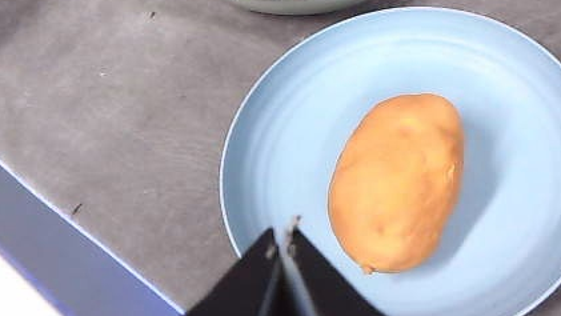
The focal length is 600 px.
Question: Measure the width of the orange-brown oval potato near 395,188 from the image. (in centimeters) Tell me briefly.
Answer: The real-world width of the orange-brown oval potato near 395,188 is close to 5.9 cm.

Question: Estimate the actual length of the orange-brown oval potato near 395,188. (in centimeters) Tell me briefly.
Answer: From one end to the other, the orange-brown oval potato near 395,188 is roughly 9.2 cm.

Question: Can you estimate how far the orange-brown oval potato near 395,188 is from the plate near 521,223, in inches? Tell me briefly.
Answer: distance from the plate near 521,223 to the orange-brown oval potato near 395,188 is roughly 3.1 in

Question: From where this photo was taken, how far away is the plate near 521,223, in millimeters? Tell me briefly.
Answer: Looking through the camera, the plate near 521,223 is about 306 mm away.

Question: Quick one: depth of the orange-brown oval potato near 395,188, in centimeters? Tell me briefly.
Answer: The range from the camera to the orange-brown oval potato near 395,188 is 27.7 cm.

